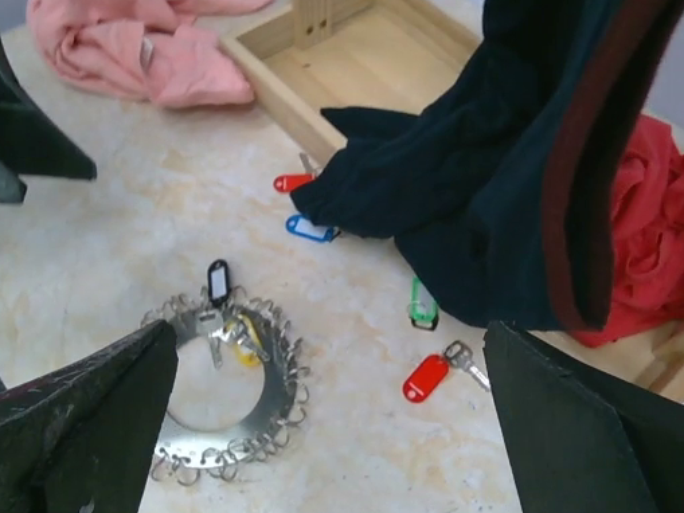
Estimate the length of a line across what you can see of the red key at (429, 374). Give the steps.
Actual size: about 4.7 cm
Opposite edges: (407, 399), (444, 358)
Size in pixels = sqrt((444 - 407)^2 + (399 - 358)^2) = 55 px
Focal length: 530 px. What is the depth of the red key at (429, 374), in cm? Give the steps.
Depth = focal length * actual size / size in pixels = 530 * 4.7 / 55 = 45.3 cm
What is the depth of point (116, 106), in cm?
59.7
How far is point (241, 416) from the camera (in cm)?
42.5
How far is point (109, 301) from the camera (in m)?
0.474
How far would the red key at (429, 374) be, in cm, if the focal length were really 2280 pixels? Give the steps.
Depth = focal length * actual size / size in pixels = 2280 * 4.7 / 55 = 194.8 cm
